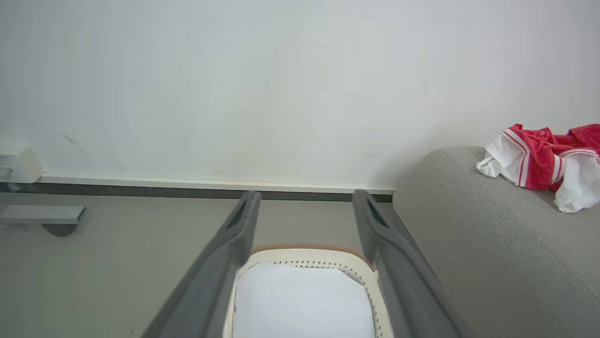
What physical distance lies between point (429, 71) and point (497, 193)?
0.35 m

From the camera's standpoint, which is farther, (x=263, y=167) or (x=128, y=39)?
(x=263, y=167)

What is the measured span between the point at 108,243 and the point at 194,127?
361 millimetres

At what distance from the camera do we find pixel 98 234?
569 mm

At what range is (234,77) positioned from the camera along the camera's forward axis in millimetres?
532

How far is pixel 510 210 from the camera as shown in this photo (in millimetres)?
435

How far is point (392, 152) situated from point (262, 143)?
42.7cm

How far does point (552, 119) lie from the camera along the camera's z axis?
773mm

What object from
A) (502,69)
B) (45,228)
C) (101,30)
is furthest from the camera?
(502,69)

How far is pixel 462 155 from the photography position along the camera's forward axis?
0.57 meters

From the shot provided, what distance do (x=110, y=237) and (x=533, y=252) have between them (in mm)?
914

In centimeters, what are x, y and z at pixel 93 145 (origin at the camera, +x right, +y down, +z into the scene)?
(-53.0, -8.8, 56.9)

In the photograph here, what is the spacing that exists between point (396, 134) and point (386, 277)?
721 millimetres

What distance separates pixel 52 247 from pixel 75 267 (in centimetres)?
9.1

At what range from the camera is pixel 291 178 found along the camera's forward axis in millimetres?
757

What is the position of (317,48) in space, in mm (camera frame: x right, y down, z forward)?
(41, -302, 524)

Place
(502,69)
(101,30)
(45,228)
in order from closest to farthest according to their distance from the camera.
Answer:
(101,30) → (45,228) → (502,69)

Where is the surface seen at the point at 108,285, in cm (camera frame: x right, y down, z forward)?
(-42.0, 23.4, 48.5)

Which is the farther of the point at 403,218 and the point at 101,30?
the point at 403,218

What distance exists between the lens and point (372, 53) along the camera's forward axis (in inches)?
21.63

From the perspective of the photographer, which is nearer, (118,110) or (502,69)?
(118,110)

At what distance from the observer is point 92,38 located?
436 millimetres

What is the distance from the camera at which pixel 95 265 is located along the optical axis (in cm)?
51.2
